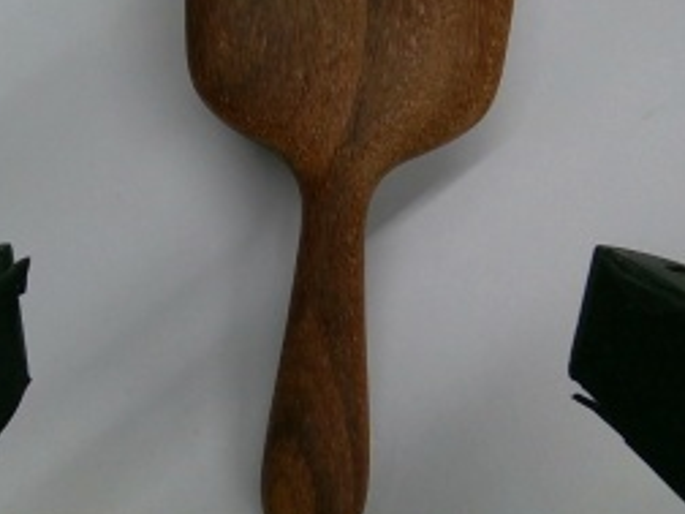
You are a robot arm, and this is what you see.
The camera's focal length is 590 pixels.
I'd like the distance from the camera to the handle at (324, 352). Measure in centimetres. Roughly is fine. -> 16 cm
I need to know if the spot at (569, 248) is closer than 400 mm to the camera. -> yes
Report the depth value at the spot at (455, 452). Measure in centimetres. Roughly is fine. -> 19 cm
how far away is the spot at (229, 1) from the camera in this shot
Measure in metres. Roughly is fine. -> 0.14 m
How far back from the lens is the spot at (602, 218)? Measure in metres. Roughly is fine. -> 0.20 m
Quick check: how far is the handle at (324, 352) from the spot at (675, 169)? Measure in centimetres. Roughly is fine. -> 13 cm
